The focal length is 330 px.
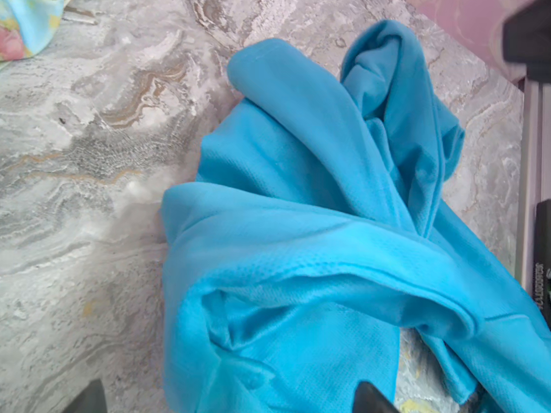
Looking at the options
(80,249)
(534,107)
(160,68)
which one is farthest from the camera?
(534,107)

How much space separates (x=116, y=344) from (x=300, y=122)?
141mm

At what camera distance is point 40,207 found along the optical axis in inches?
6.37

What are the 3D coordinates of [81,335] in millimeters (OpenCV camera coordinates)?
(-95, 59, 149)

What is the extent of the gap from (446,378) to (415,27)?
0.35 m

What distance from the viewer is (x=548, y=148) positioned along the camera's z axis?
16.56 inches

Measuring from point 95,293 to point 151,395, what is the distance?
0.181 feet

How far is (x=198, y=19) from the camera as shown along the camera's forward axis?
266mm

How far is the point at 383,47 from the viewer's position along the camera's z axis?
0.685 feet

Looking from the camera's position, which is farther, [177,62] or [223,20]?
[223,20]

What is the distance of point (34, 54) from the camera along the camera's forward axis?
19.1 centimetres

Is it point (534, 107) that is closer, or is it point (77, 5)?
point (77, 5)

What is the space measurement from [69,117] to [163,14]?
4.64 inches

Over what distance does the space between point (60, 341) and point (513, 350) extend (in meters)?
0.24

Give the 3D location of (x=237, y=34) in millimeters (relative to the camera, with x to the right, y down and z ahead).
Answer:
(-34, -136, 280)

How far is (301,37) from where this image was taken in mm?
314

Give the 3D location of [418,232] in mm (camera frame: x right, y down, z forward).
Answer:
(79, 14, 200)

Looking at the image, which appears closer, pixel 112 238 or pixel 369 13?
pixel 112 238

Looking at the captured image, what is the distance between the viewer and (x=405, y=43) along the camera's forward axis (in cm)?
20.7

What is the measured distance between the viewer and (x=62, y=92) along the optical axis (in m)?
0.19

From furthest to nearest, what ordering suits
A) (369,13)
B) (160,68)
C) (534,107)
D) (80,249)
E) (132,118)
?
(534,107)
(369,13)
(160,68)
(132,118)
(80,249)

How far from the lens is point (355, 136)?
0.565 ft
